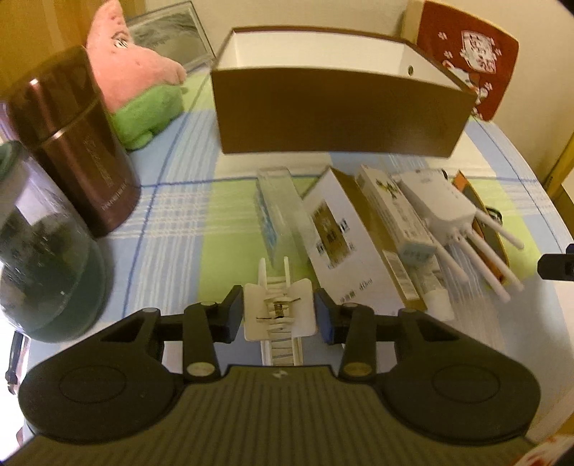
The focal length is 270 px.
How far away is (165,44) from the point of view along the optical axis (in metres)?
0.420

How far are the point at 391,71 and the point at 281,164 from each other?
1.179ft

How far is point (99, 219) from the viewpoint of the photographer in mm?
241

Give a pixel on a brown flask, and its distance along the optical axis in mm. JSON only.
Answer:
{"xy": [75, 151], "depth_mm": 179}

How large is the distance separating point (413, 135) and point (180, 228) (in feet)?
1.035

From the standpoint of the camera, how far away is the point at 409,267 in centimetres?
21.3

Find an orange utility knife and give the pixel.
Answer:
[491,243]

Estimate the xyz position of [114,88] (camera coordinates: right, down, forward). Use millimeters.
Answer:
(-208, -177, 256)

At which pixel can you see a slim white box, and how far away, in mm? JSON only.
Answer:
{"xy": [395, 212], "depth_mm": 221}

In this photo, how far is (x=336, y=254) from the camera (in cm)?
19.3

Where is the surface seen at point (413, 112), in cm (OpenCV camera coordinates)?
(16.7, -14.5, 28.2)

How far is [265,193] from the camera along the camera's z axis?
0.740 feet

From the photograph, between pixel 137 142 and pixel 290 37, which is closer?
pixel 137 142

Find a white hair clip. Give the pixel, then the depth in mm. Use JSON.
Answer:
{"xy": [279, 315], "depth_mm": 133}

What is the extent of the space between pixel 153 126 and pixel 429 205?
1.235 ft

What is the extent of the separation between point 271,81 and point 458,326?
1.014ft

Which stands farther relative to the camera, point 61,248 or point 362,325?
point 61,248

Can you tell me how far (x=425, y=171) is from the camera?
0.920 feet

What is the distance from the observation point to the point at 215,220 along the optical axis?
0.898 feet

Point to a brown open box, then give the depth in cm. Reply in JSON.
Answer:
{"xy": [337, 118], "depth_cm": 29.5}

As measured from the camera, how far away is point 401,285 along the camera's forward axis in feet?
0.513

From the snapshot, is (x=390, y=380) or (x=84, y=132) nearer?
(x=390, y=380)

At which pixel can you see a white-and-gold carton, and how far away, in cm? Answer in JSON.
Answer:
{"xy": [344, 237], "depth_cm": 19.1}
